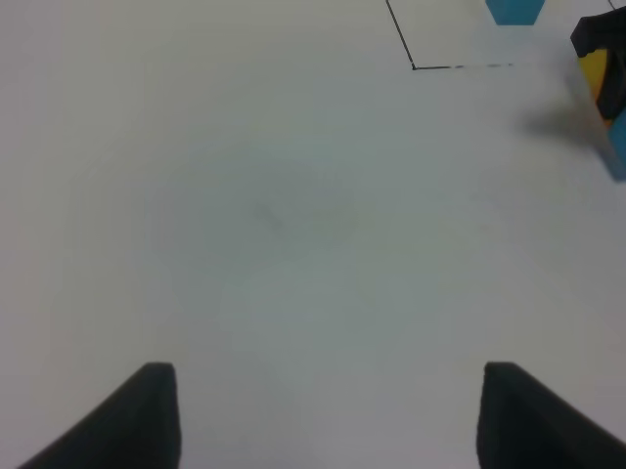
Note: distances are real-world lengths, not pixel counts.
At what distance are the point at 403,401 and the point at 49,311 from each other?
0.217 metres

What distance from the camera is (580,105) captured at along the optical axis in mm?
521

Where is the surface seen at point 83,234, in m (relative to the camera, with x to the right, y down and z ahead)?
(-0.154, -0.002, 0.391)

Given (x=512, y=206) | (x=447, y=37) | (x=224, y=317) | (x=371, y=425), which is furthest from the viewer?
(x=447, y=37)

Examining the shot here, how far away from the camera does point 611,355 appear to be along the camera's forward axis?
38.2 centimetres

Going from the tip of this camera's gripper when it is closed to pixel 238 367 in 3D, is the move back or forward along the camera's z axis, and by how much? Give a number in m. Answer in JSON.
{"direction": "forward", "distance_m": 0.226}

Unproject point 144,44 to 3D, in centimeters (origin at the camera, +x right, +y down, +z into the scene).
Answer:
(-14.7, -16.4, 50.6)

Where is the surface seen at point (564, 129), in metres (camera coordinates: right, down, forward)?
(0.207, -0.091, 0.502)

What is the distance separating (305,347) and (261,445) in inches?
2.48

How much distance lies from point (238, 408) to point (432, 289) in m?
0.149

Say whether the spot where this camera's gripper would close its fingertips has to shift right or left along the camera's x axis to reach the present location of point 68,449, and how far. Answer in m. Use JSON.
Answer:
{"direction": "left", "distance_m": 0.039}

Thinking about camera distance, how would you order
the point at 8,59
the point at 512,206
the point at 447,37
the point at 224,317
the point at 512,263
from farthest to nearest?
the point at 447,37 → the point at 8,59 → the point at 512,206 → the point at 512,263 → the point at 224,317

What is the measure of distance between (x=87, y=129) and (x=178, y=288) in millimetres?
156

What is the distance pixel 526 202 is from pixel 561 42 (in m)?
0.215

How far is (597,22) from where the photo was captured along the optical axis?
0.417 metres

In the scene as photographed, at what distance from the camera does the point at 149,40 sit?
1.672 feet

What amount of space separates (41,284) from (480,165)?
32.5cm

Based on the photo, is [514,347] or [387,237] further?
[387,237]

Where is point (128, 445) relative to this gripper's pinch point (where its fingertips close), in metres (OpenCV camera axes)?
(-0.033, 0.002, -0.030)

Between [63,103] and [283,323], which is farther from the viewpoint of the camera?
[63,103]

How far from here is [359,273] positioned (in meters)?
0.397

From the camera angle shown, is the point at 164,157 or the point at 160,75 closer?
the point at 164,157

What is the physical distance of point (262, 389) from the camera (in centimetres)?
34.4

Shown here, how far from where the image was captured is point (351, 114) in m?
0.485

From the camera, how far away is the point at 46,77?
471 mm

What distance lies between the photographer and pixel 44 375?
335 millimetres

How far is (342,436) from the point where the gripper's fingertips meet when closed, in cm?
22.5
